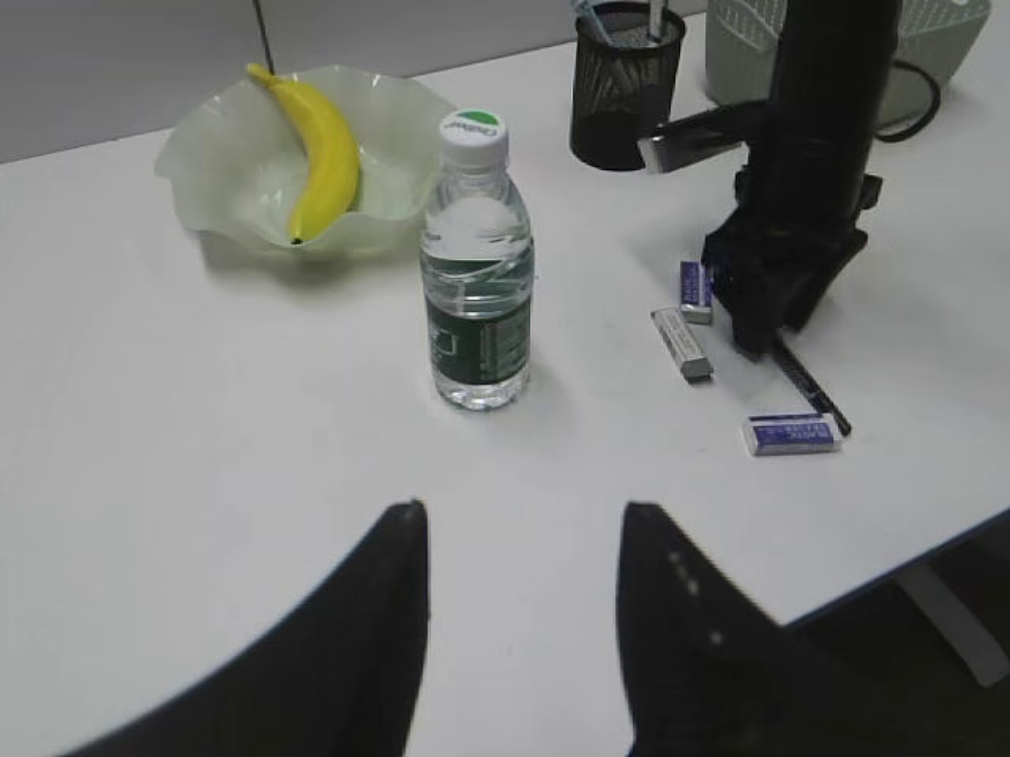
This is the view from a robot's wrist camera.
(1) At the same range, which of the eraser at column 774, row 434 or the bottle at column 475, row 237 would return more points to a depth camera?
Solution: The bottle.
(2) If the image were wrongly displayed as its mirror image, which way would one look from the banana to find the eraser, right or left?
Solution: Left.
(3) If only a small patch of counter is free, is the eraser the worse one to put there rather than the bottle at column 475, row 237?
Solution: No.
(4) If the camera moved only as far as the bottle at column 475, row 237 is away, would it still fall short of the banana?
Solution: Yes.
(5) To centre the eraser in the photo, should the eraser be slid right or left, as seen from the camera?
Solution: Left.
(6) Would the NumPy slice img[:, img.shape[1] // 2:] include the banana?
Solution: No.
